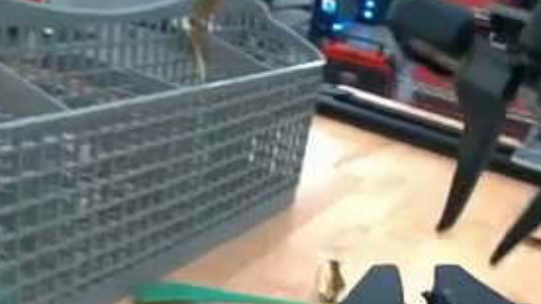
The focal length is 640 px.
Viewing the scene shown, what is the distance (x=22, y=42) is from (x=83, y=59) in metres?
0.047

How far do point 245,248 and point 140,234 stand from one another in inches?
4.28

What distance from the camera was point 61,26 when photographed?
1.366 ft

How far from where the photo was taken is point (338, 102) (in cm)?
85.1

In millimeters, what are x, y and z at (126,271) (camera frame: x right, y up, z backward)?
(-87, -74, -400)

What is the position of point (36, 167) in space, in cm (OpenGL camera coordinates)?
(-10.8, -0.8, -31.4)

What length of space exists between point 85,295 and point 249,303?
10.1 cm

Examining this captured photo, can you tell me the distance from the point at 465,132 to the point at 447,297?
0.240 meters

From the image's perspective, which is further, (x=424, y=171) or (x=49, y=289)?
(x=424, y=171)

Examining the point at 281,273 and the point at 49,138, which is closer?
the point at 49,138

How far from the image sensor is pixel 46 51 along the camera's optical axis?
1.367 feet

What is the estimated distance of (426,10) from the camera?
1.054 feet

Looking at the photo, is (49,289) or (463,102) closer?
(463,102)

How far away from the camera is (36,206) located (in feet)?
1.062

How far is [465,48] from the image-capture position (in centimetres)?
31.4

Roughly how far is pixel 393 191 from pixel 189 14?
26.8 centimetres

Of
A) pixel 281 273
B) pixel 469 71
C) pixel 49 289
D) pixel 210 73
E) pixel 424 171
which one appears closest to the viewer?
pixel 469 71

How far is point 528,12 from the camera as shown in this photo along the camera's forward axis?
1.264 m

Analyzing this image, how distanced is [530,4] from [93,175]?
1159mm

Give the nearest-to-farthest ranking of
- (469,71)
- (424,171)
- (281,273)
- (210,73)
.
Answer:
(469,71) → (281,273) → (210,73) → (424,171)

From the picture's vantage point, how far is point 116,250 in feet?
1.268

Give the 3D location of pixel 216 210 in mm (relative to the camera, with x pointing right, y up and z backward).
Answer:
(-37, -43, -462)

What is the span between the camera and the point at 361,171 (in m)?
0.674
